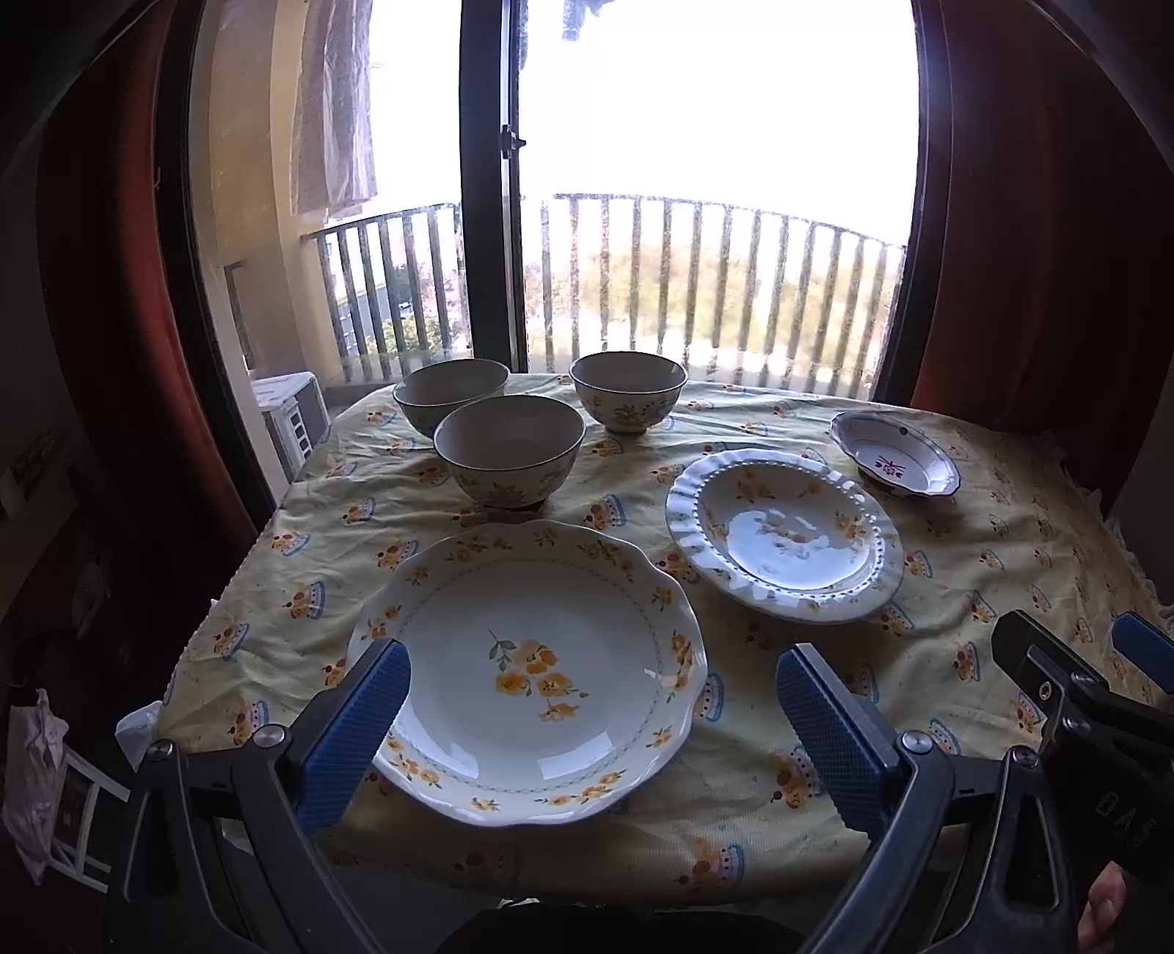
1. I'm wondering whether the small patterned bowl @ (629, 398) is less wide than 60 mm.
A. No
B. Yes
A
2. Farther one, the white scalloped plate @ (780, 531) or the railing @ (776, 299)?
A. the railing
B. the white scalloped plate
A
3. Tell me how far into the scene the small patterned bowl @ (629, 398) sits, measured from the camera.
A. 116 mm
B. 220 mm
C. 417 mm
C
